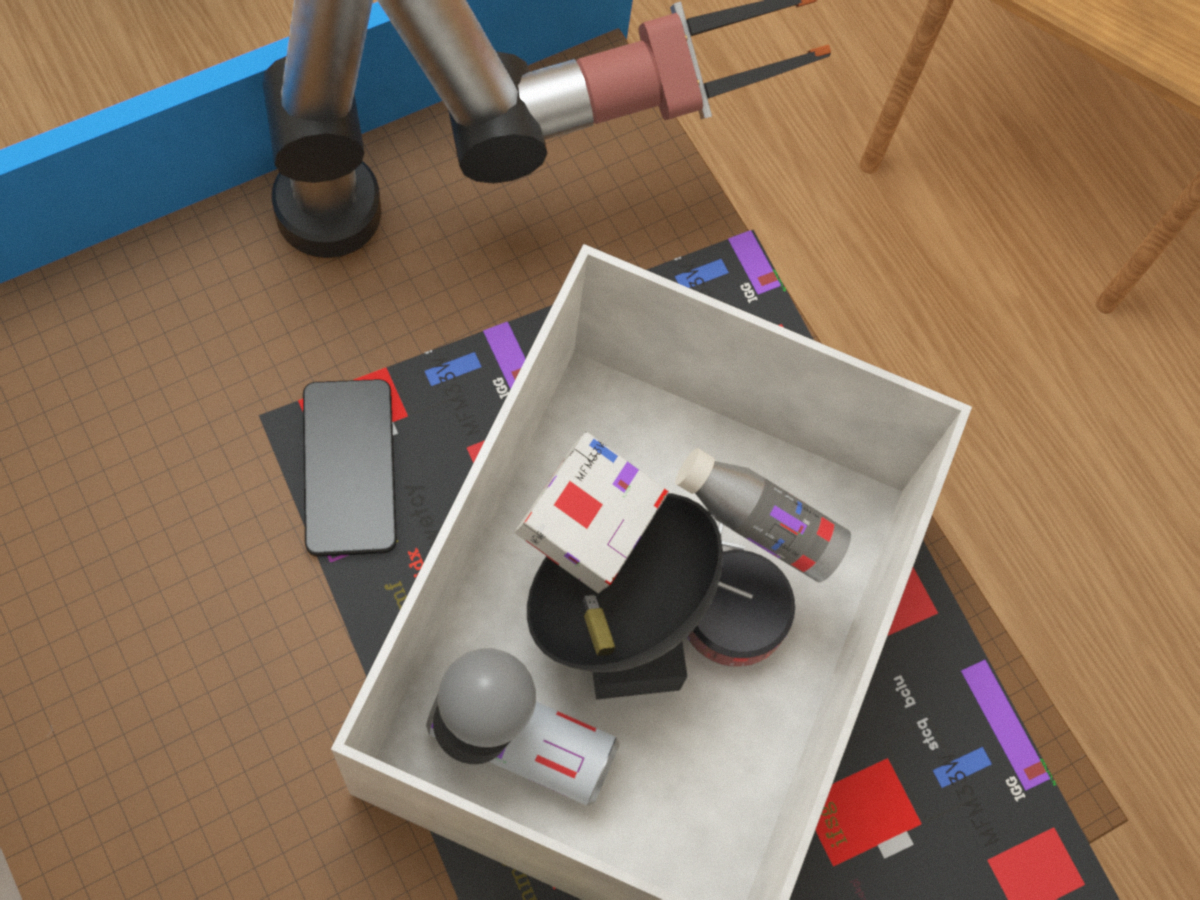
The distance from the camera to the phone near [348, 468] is 1.25 m.
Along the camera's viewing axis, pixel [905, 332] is 2.16 m out.
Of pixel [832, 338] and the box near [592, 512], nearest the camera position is the box near [592, 512].
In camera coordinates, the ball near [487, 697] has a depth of 1.05 m.
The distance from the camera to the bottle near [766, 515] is 1.11 m.
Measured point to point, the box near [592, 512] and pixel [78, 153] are 0.48 m apart.
